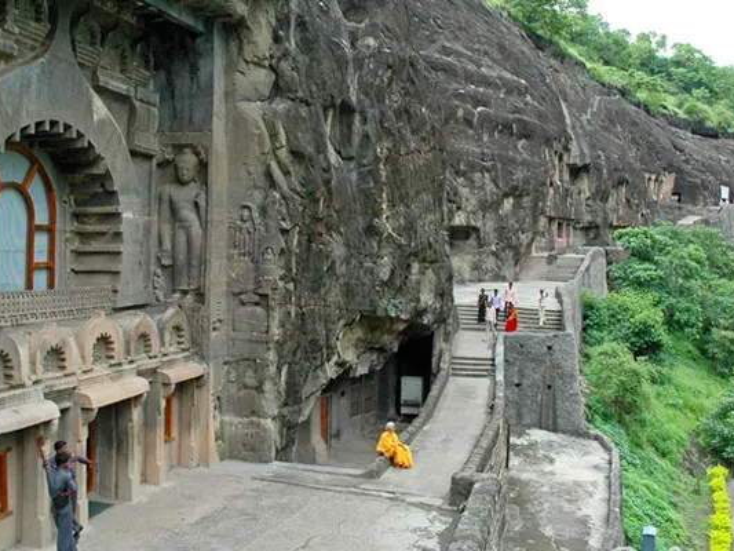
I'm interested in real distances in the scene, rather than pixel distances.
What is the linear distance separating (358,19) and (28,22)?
8.30 m

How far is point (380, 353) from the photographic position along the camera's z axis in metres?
19.1

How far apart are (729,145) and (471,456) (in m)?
54.8

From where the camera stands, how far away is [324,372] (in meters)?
15.7

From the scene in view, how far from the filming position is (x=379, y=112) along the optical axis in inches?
675

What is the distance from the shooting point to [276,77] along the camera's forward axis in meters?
13.8

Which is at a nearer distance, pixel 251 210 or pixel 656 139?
pixel 251 210

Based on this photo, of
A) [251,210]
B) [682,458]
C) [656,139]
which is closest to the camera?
[251,210]

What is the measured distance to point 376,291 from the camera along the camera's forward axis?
667 inches

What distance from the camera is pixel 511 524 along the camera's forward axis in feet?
51.1

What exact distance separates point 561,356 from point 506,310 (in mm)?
2999

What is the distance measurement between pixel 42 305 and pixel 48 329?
640 mm

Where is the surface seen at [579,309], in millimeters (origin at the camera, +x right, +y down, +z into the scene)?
(7054, 1124, 28936)

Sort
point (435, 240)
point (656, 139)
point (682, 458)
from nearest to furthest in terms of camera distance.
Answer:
point (435, 240) → point (682, 458) → point (656, 139)

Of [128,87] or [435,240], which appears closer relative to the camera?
[128,87]

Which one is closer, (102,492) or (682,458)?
(102,492)

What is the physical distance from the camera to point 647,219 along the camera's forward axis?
1824 inches

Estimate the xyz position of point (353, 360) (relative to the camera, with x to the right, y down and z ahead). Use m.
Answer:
(-0.28, 1.71, 17.35)

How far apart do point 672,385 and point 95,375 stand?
2235 cm

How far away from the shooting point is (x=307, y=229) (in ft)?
47.5

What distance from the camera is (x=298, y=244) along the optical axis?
1421 cm

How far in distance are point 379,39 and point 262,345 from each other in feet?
23.6

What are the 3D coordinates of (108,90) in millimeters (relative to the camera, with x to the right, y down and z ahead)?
(-3642, -2607, 11942)
